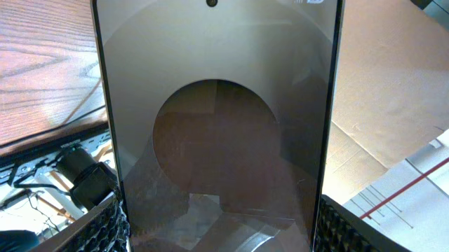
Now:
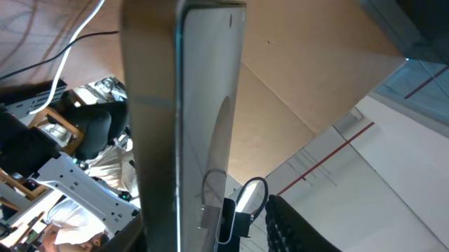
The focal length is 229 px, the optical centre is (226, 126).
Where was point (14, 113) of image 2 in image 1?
[86, 148]
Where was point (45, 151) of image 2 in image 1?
[108, 185]
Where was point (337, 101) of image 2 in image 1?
[413, 130]
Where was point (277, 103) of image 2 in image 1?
[337, 134]
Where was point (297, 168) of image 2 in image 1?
[362, 205]
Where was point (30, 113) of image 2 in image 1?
[99, 146]
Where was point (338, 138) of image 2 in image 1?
[411, 172]
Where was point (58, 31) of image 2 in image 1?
hidden
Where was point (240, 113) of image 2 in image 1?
hidden
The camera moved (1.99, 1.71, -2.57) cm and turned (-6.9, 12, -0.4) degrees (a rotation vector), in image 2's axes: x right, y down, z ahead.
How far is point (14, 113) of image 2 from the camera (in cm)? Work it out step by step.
Match in image 1: (86, 148)
Lens distortion: small
Without the rotation = (86, 148) rotated by (6.9, -12, 0.4) degrees = (10, 120)
Parallax in y = 120 - 113 = 7 px, too small to triangulate
Estimated depth ≈ 49.2 cm
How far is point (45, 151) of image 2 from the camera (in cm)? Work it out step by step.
Match in image 1: (108, 185)
Lens distortion: small
Without the rotation = (108, 185) rotated by (6.9, -12, 0.4) degrees = (43, 162)
Parallax in y = 162 - 151 = 11 px
Pixels from centre = 162 - 126 = 36 px
Depth = (focal length × move down - pixels from centre × move ahead) / parallax = (229 × 1.71 - 36 × (-2.57)) / 11 = (391.59 - (-92.52)) / 11 = 484.11 / 11 = 44.0 cm
